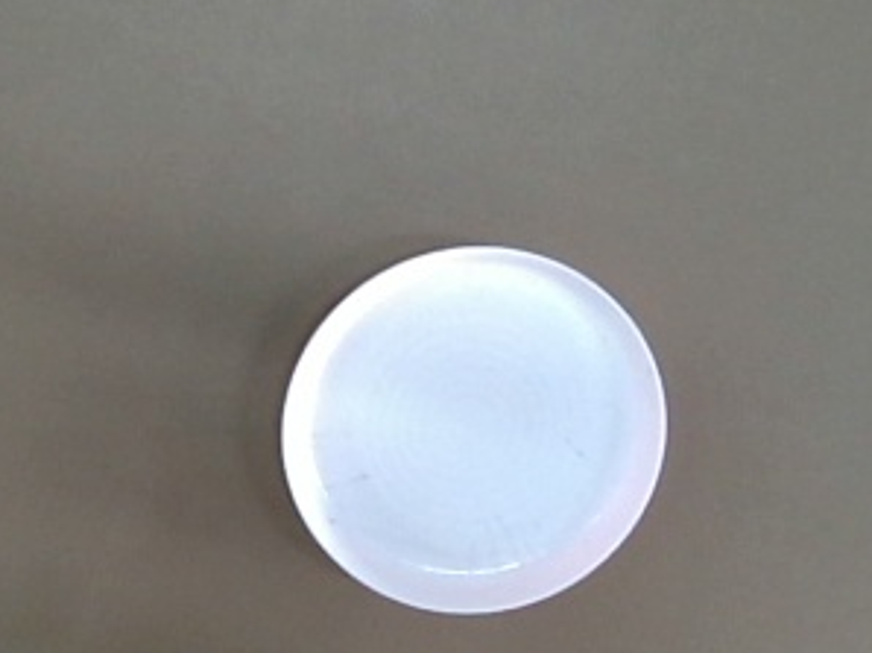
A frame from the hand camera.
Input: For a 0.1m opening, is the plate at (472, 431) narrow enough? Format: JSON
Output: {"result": false}
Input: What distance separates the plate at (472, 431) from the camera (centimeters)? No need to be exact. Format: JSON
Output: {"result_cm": 56}
